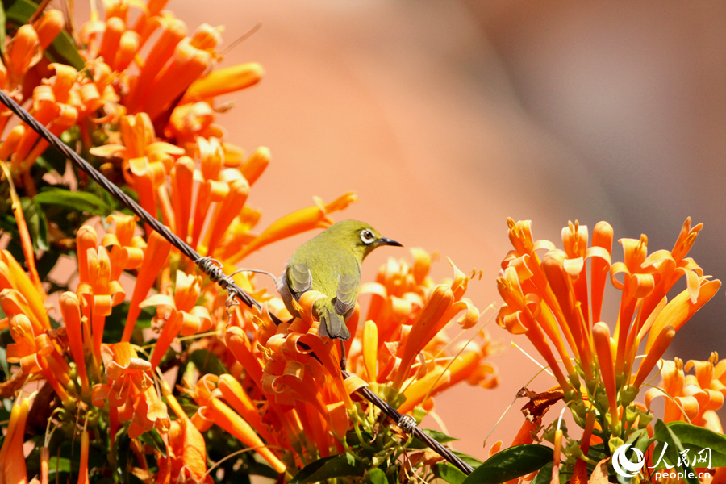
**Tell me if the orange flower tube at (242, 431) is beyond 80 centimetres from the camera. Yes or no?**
No

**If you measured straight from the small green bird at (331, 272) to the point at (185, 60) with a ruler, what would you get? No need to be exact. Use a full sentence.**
Measured in 3D, the distance from the small green bird at (331, 272) to the point at (185, 60) is 12 centimetres.

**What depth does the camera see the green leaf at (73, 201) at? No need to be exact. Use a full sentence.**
The distance between the lens and the green leaf at (73, 201) is 45 centimetres.

